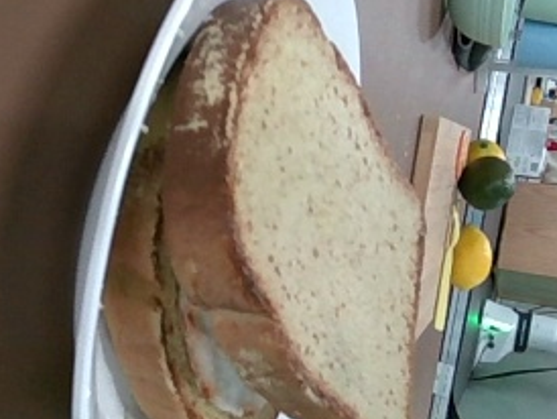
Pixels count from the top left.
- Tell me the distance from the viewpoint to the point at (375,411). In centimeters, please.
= 24.3
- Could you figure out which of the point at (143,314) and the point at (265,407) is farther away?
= point at (265,407)
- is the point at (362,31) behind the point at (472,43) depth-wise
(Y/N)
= N.
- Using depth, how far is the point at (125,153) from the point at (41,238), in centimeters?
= 4.6
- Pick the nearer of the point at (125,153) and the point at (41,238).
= point at (125,153)
